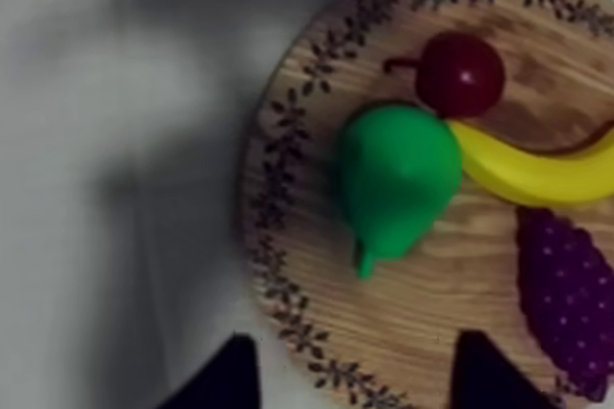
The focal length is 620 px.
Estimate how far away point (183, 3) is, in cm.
31.2
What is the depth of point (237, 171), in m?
0.329
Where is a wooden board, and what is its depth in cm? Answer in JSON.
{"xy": [368, 331], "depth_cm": 35.0}
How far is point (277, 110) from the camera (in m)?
0.324
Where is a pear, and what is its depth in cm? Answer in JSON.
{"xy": [398, 147], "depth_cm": 30.5}
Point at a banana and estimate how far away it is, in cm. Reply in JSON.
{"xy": [535, 180], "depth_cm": 33.6}
